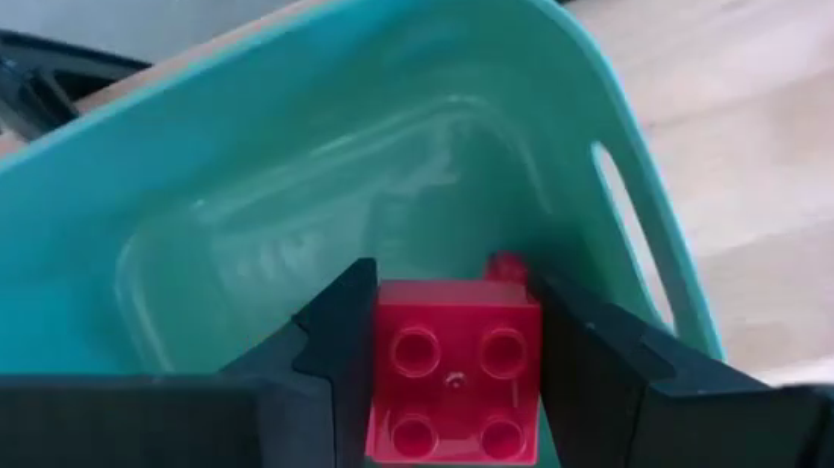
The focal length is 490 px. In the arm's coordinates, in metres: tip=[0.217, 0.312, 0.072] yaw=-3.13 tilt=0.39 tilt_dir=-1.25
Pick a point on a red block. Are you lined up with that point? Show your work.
Red block: at (451, 376)
Spot straight below the gripper: (456, 285)
Gap right in the image: about 0.000 m
Gap up in the image: about -0.013 m
Image right, in the arm's axes = (cos(yaw), sin(yaw)) = (cos(-3.13), sin(-3.13)) = (-1.000, -0.012)
Image up, in the arm's axes = (-sin(yaw), cos(yaw)) = (0.012, -1.000)
Move = gap right * image right + gap up * image up = 0.000 * (-1.000, -0.012) + (-0.013) * (0.012, -1.000) = (0.000, 0.013) m
Target = tip + move = (0.217, 0.312) + (0.000, 0.013) = (0.217, 0.325) m
Length of the move = sqrt(0.000^2 + 0.013^2) = 0.013 m
Lined up (within 0.02 m)? 0.013 < 0.02, so yes
